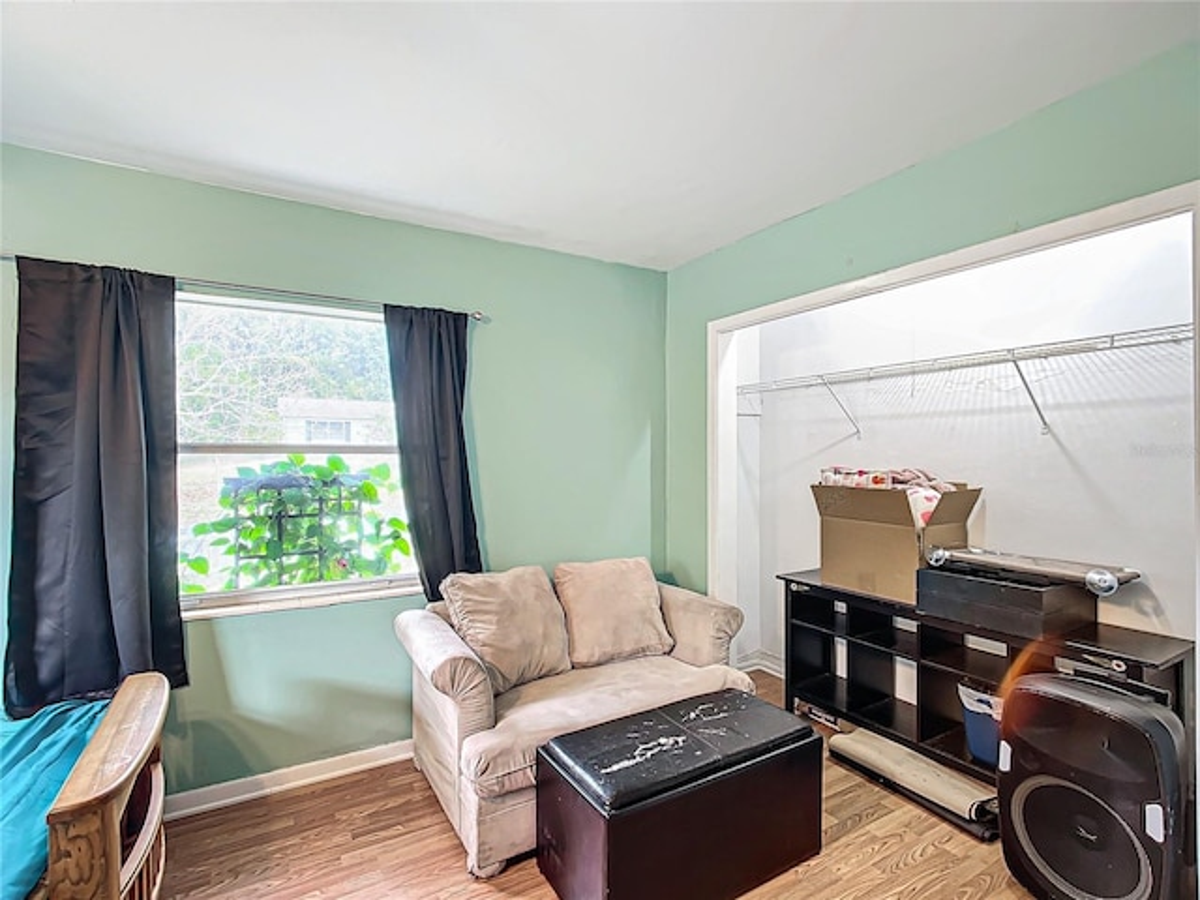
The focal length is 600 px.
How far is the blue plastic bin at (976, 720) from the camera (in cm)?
243.0
